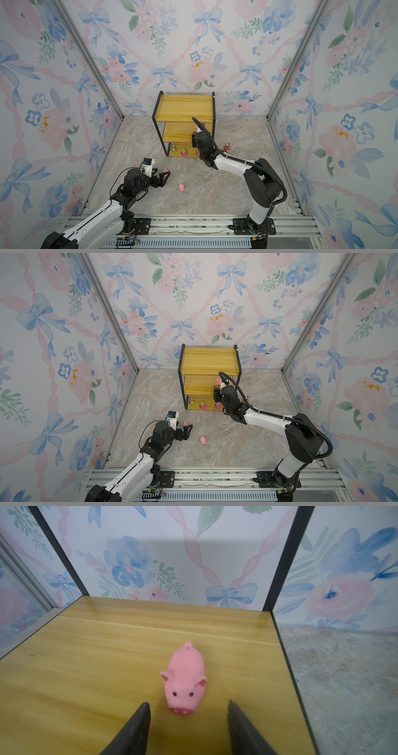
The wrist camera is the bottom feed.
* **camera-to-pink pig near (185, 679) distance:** 9.5 centimeters
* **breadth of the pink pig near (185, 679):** 2.9 centimeters
